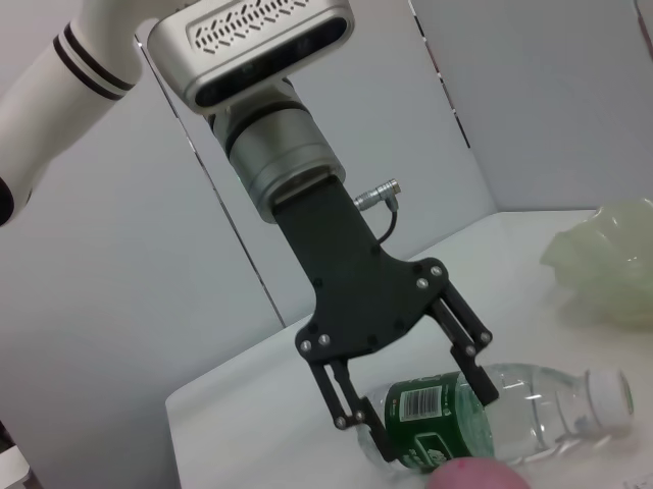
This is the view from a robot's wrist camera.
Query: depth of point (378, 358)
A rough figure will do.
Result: around 679 mm
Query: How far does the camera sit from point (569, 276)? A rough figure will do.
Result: around 564 mm
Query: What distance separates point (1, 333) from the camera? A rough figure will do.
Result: around 828 mm
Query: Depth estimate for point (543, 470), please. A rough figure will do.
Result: around 374 mm
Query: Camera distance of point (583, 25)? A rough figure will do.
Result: around 681 mm
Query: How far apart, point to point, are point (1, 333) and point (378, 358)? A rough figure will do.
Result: around 512 mm
